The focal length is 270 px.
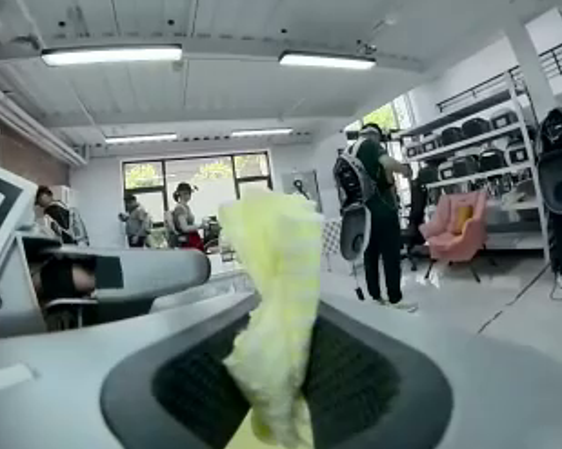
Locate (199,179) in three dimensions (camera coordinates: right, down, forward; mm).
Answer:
(-1520, -805, 4919)

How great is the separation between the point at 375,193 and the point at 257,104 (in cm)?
287.3

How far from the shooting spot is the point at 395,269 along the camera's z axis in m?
2.147

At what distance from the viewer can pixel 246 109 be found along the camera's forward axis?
4.211m

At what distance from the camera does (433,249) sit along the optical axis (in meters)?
2.671

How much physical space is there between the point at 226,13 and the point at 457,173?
10.554ft

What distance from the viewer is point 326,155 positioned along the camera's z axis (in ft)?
17.639

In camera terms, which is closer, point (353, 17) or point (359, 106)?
point (353, 17)

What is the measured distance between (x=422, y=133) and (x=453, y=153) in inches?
23.96

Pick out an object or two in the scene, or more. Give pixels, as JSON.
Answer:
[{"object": "yellow cloth", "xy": [277, 297]}]

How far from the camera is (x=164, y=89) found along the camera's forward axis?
314.9 cm

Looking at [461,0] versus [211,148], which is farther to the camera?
[211,148]

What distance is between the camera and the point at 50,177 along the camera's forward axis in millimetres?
3881

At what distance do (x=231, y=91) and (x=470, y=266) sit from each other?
12.349ft

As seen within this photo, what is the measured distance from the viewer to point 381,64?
3.097 metres

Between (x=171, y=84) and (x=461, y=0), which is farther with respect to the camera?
(x=171, y=84)

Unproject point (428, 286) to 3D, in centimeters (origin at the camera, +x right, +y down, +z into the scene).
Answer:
(146.0, 67.1, 261.7)

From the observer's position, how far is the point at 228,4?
184.2 centimetres
